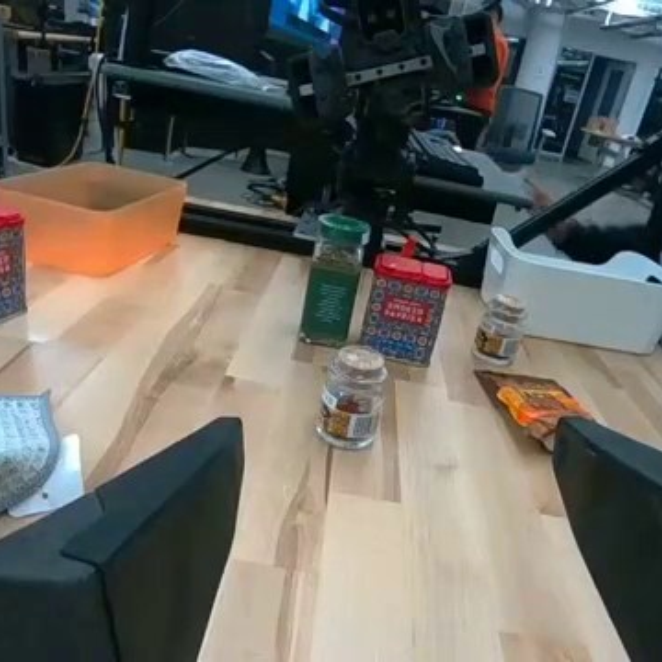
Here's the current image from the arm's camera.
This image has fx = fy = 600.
Q: quick one: in the image, would the shiny orange seasoning-mix packet go down or up to get to the green cap at 344,230?
A: up
Q: if the green cap at 344,230 stays where it is, does the gripper have to go left to line up with it? (yes/no)
A: Yes
Q: Tell me: does a rightward step of the gripper take it toward the shiny orange seasoning-mix packet? (yes/no)
A: Yes
Q: Would the fingertips move past the green cap at 344,230 with the gripper advancing 90 cm? (yes/no)
A: Yes
